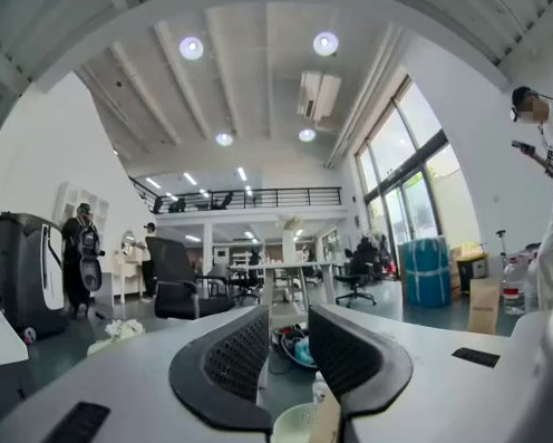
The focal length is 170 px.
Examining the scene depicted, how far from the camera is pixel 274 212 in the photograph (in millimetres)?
5711

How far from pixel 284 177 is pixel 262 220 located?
1735mm

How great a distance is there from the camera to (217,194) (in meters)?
6.315

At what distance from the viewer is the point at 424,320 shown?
3.952 feet

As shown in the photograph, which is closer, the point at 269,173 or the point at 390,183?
the point at 390,183

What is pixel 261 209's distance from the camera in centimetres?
573.3

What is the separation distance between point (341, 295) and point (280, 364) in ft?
7.565

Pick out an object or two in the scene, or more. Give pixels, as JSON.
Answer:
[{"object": "tan card-like strip", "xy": [321, 429]}]

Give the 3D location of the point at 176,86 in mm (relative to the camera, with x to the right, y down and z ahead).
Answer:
(-2963, -3920, 3794)

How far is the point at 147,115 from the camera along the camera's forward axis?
174.01 inches

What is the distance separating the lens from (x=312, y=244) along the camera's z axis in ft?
23.051

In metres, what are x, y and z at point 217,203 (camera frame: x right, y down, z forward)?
(-2.186, -0.666, 6.141)

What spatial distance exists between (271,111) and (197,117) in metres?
2.458

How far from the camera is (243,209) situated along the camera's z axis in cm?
571.4

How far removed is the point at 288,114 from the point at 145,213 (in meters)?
5.165

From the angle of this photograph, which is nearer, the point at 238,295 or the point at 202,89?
the point at 238,295

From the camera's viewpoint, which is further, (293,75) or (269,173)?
(269,173)

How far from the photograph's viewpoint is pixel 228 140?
16.089 feet
